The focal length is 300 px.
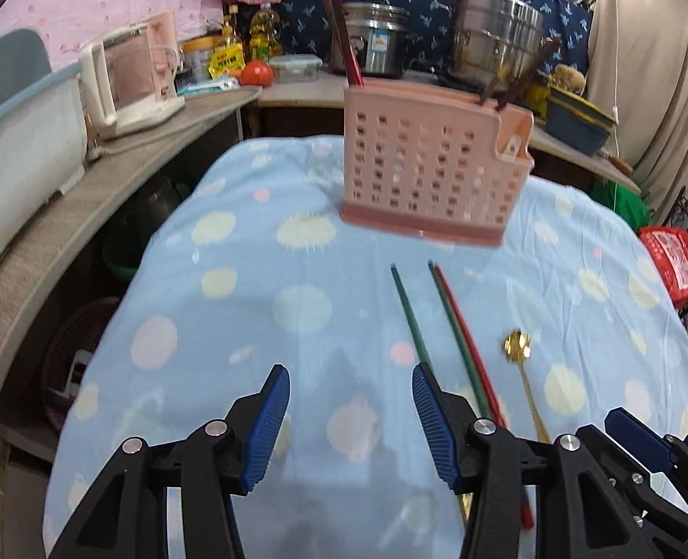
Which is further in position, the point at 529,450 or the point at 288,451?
the point at 288,451

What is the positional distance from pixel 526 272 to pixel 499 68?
0.70 m

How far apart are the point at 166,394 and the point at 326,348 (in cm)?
12.8

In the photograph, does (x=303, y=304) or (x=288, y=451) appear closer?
(x=288, y=451)

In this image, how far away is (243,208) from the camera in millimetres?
333

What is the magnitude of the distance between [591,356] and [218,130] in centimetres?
76.4

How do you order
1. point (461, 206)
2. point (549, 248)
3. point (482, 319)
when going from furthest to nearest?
point (549, 248)
point (461, 206)
point (482, 319)

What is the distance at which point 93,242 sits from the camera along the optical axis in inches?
19.97

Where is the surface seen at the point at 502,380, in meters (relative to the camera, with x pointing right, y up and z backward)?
(0.121, -0.077, -0.199)

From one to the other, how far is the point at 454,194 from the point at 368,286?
4.83 inches

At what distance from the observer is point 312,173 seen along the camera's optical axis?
39.0 cm

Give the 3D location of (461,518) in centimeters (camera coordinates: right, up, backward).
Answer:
(7.3, -14.9, -13.3)

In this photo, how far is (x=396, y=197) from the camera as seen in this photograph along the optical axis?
0.942ft

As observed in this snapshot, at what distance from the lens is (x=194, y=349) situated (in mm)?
211

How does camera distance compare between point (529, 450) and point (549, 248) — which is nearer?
point (529, 450)

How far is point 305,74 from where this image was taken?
2.305 ft

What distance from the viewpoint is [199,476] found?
54 mm

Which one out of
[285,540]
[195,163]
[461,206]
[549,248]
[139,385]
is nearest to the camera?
[285,540]

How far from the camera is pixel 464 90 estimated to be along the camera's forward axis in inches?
26.55

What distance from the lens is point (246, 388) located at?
19.3 cm

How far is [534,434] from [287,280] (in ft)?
0.79

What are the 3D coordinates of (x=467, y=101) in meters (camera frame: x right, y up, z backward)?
(0.124, 0.182, -0.248)

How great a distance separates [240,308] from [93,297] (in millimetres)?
531
